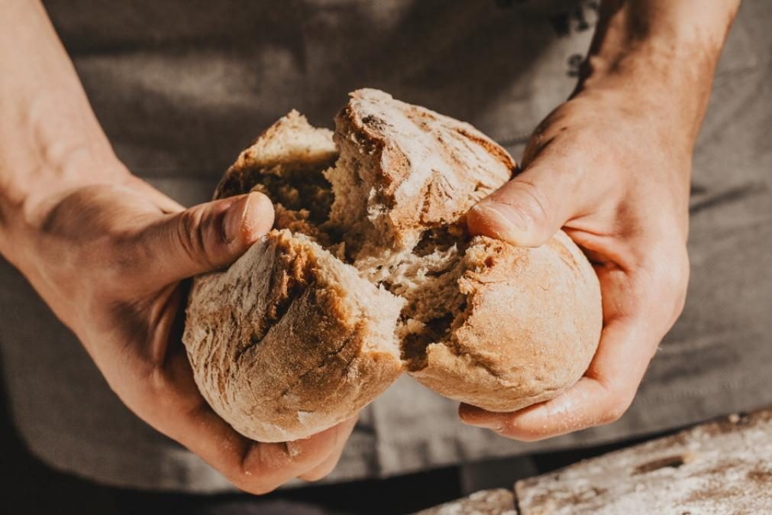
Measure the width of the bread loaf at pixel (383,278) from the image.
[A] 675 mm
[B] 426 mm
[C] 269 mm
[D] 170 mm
D
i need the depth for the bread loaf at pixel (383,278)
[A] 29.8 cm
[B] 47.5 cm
B
